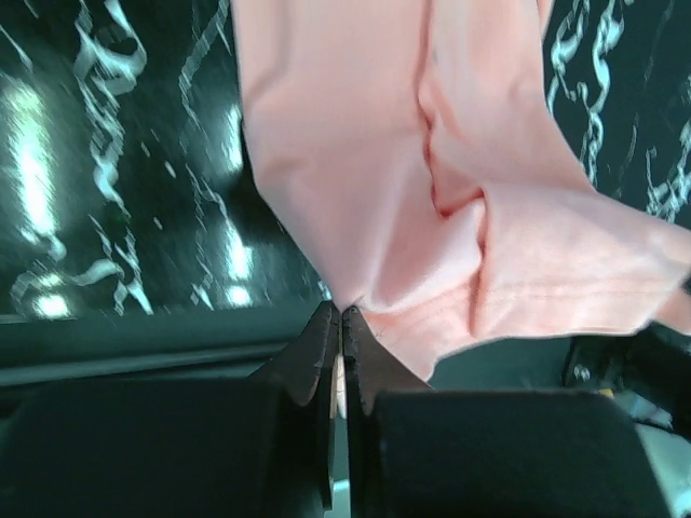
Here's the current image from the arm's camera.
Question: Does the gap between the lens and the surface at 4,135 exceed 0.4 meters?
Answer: no

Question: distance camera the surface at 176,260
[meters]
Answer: approx. 0.237 meters

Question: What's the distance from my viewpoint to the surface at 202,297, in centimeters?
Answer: approx. 24.9 centimeters

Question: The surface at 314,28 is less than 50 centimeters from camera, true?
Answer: yes

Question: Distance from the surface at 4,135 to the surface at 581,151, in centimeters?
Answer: approx. 37.1 centimeters

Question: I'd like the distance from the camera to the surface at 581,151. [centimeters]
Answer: approx. 33.1 centimeters

